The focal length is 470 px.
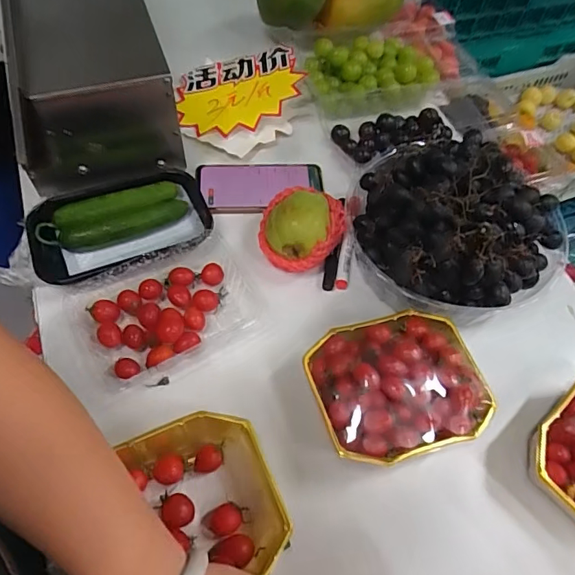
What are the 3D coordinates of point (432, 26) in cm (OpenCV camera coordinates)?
(27.1, -49.0, 87.9)

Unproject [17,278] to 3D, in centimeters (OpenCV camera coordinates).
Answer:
(-29.5, -1.0, 51.2)

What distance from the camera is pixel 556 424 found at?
42.1 centimetres

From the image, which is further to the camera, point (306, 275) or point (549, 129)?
point (549, 129)

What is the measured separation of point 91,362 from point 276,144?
1.232 feet

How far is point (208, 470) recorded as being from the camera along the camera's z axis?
0.420 meters

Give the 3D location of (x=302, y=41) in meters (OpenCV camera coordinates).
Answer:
(0.024, -0.396, 0.753)

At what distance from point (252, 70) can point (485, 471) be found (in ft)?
2.058

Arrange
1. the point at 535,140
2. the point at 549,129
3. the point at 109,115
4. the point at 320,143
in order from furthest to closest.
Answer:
the point at 549,129 > the point at 535,140 > the point at 320,143 > the point at 109,115

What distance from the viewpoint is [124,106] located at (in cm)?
57.2

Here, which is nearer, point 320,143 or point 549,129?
point 320,143

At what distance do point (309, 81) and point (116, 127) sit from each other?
0.271 metres

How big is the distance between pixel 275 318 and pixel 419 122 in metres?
0.357

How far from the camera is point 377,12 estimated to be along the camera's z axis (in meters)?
0.717

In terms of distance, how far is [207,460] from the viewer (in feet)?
1.380

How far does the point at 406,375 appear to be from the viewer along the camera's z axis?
42.7 centimetres

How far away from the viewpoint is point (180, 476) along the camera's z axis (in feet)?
1.350

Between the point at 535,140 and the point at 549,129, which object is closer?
the point at 535,140

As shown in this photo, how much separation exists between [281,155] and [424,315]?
333 mm

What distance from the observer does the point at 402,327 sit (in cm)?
46.3

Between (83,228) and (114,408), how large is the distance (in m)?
0.213

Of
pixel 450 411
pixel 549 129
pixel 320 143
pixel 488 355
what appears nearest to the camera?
pixel 450 411

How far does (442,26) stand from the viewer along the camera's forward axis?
89.6cm
